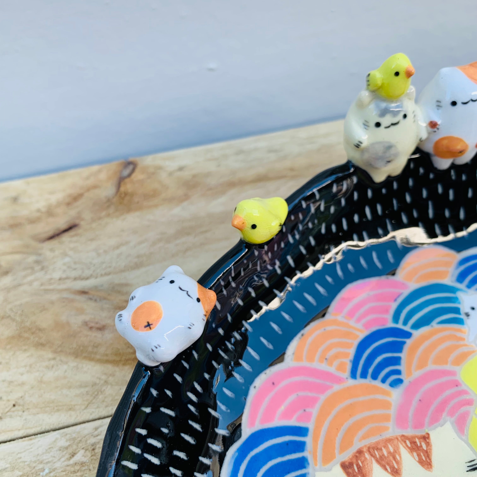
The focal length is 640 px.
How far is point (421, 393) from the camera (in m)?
0.170
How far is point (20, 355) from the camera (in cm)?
18.0
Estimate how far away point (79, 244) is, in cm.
20.5
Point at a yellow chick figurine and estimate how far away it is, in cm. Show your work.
Location: (260, 218)
Edge pixels: (233, 226), (287, 207)
Apparent span = √((287 - 233)² + (226 - 207)²) = 57 px
True span ≈ 1.5 cm
Depth = focal length · true span / apparent span = 640 · 1.5 / 57 = 16.8 cm
